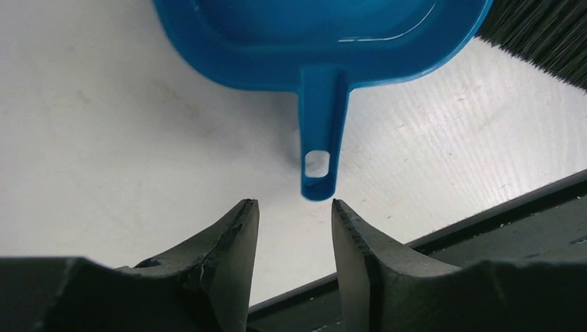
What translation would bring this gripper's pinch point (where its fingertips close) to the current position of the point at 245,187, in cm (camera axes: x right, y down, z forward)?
(-3.5, -0.9, 4.1)

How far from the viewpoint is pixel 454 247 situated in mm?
262

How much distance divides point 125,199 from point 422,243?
22.7 cm

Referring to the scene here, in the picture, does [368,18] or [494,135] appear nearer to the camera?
[368,18]

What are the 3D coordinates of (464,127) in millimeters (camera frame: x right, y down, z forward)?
(89, -25, 167)

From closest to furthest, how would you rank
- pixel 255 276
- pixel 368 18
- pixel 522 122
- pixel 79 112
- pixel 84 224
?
pixel 368 18
pixel 79 112
pixel 522 122
pixel 84 224
pixel 255 276

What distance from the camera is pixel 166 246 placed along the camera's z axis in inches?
9.09

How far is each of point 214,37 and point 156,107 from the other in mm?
51

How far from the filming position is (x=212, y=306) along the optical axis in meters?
0.073

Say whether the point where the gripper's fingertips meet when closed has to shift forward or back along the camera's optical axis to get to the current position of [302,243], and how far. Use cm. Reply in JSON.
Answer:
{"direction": "forward", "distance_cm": 8.9}

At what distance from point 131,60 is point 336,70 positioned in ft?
0.299

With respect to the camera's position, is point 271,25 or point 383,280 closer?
point 383,280

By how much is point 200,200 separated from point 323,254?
11.2 centimetres

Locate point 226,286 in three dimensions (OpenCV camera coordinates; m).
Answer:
(-0.022, 0.033, 0.086)

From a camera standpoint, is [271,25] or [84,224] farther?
[84,224]

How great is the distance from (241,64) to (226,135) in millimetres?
50

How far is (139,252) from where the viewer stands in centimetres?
23.4

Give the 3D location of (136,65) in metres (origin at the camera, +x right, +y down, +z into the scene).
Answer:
(-0.075, -0.048, 0.132)

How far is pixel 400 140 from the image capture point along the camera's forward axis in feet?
0.562

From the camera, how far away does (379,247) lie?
86 mm

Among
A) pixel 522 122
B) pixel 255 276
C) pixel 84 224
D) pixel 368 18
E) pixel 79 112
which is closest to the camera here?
pixel 368 18

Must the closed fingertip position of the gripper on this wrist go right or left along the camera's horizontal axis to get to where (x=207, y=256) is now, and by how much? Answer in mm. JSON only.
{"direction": "left", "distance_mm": 23}

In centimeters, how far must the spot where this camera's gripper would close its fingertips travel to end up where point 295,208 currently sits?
5.9

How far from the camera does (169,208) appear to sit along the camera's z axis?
200mm

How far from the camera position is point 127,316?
43mm

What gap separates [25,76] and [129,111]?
44mm

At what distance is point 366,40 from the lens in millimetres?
128
